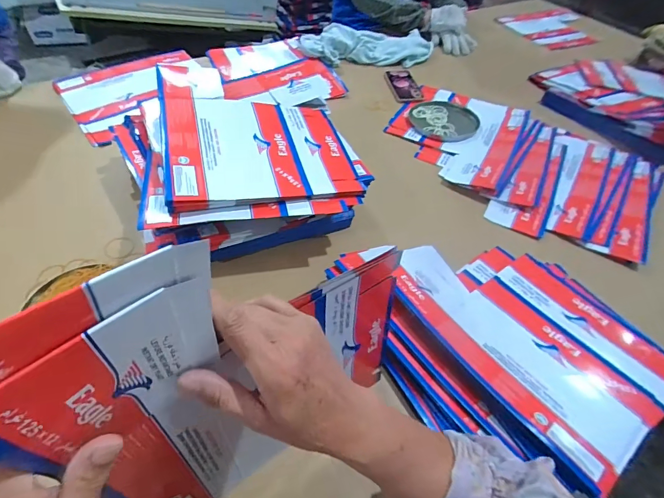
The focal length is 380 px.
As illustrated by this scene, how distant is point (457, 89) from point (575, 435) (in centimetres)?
91.5

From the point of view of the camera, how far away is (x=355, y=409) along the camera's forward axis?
26.2cm

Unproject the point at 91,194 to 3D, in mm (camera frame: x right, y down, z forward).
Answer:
(-472, -108, 717)

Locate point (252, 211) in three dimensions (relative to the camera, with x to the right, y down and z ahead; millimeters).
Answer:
(-115, -54, 537)

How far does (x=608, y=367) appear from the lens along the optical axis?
53.1 cm

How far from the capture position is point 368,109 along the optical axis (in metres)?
0.967

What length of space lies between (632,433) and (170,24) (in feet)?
7.849

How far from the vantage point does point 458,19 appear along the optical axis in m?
1.216

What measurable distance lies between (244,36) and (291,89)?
1.949m

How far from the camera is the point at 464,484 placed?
0.289 m

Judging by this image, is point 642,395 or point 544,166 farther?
point 544,166

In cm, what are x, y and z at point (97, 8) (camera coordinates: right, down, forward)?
(-104.9, -107.0, 163.3)

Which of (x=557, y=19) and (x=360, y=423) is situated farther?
(x=557, y=19)

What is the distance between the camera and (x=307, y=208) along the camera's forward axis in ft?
1.833

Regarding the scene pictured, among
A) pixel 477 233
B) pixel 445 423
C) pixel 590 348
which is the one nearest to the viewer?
pixel 445 423

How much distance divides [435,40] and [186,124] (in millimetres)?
999

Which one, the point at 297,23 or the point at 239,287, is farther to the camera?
the point at 297,23

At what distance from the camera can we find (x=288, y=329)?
0.801 feet

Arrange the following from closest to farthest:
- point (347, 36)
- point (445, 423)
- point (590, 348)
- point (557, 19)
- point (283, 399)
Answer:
point (283, 399) < point (445, 423) < point (590, 348) < point (347, 36) < point (557, 19)

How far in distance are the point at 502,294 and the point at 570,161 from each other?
452 mm

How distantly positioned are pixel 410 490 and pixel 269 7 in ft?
7.629

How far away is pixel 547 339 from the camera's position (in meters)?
0.570

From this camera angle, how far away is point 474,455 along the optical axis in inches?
12.17
